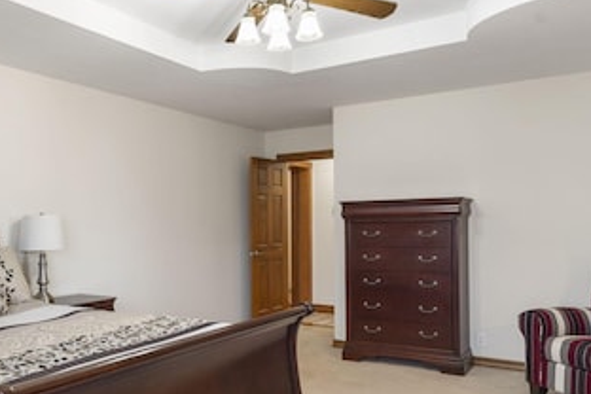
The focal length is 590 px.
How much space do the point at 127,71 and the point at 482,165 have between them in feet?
9.84

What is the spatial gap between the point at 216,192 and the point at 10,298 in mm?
3179

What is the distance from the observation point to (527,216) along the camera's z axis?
5.10m

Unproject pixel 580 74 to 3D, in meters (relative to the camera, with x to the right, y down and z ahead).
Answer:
(2.05, -0.89, 4.97)

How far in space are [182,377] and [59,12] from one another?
7.15 ft

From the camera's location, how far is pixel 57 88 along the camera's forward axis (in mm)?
4141

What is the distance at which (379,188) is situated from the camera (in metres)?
5.60

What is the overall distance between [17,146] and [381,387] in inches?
123

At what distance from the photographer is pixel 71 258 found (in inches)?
164

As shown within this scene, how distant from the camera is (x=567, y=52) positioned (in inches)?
170

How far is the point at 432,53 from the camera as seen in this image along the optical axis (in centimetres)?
417

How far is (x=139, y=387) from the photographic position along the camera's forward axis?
5.24 ft

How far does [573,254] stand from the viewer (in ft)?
16.3

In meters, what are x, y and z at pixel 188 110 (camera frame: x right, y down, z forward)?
(-1.03, -0.81, 5.49)

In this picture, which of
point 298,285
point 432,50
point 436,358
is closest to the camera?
point 432,50

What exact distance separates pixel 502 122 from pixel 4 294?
406 centimetres

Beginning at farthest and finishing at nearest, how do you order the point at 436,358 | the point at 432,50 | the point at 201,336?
the point at 436,358, the point at 432,50, the point at 201,336

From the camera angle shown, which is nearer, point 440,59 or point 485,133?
point 440,59

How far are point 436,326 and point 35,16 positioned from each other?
3.72 meters

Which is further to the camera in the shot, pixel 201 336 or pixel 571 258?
pixel 571 258

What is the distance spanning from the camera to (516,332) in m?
5.11

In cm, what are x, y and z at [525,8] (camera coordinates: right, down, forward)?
(114, -96, 339)
